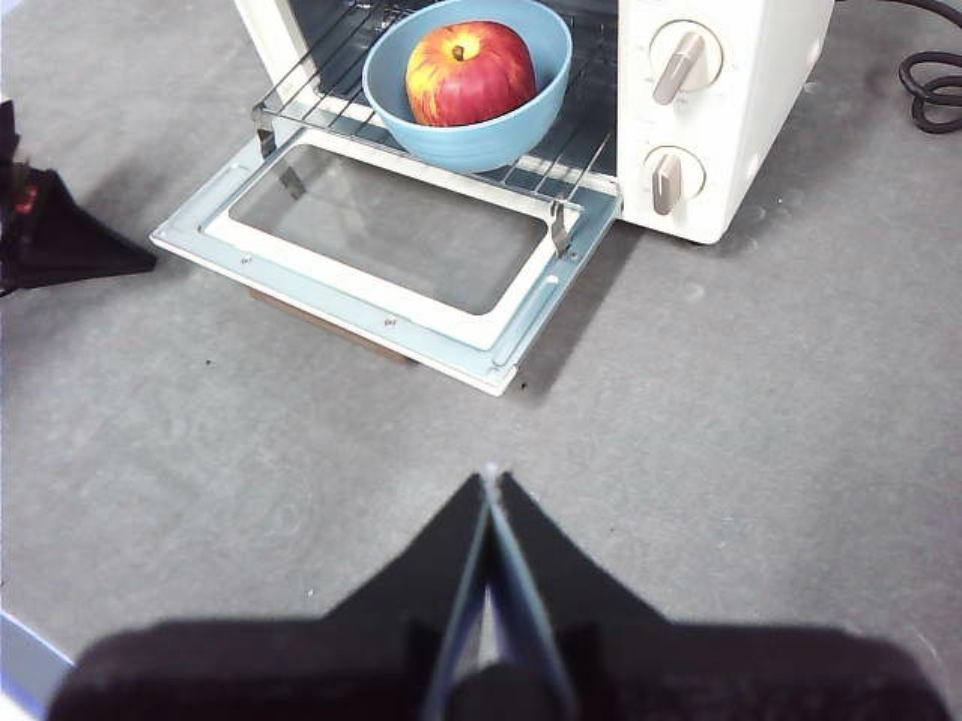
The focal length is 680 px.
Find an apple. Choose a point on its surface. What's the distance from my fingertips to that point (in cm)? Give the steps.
Where the fingertips would meet: pixel (492, 488), depth ~ 13.4 cm
Apple: pixel (469, 75), depth ~ 36.4 cm
Ahead = object depth - fingertip depth = 36.4 - 13.4 = 23.0 cm
Right of the fingertips ~ -1.2 cm
Down from the fingertips ~ -17.8 cm
Distance = sqrt(ahead**2 + right**2 + down**2) = sqrt(23.0**2 + (-1.2)**2 + (-17.8)**2) = 29.1 cm
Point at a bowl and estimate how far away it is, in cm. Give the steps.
Location: (492, 143)
Edge pixels: (364, 86), (565, 86)
Span in pixels = 565 - 364 = 201 px
True span ~ 11.3 cm
Depth = focal length * true span / span in pixels = 680 * 11.3 / 201 = 38.2 cm
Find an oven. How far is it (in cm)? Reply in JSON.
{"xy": [445, 266], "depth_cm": 49.3}
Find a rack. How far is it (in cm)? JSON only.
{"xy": [319, 93], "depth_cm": 52.8}
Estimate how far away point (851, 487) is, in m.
0.363
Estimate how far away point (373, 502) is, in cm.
39.8
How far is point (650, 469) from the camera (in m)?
0.385
